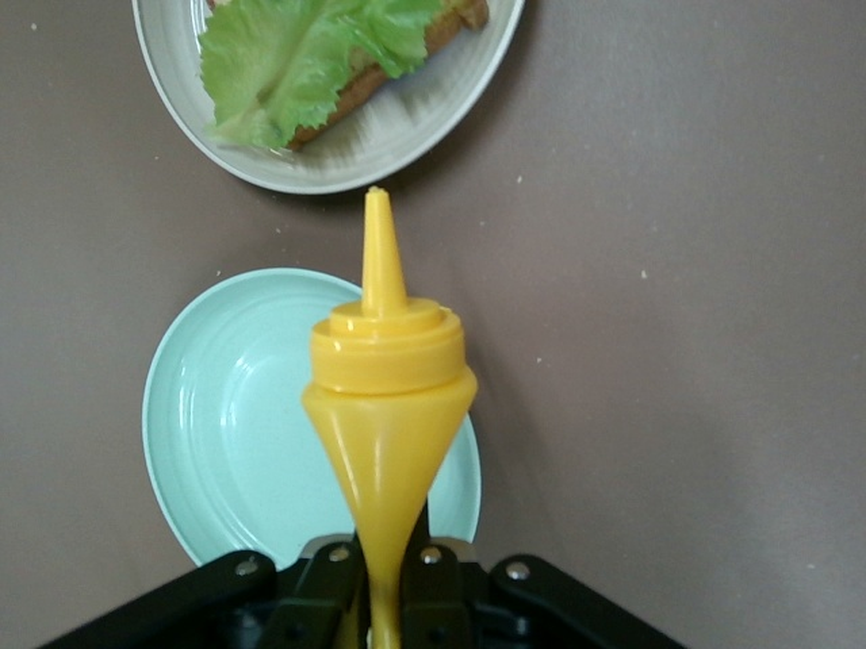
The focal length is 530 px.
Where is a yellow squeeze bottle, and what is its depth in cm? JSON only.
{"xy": [389, 395], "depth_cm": 12.4}
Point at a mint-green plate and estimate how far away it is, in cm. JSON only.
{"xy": [241, 476], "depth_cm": 30.9}
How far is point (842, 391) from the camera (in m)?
0.215
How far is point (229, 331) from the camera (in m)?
0.291
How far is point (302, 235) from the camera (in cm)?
27.9
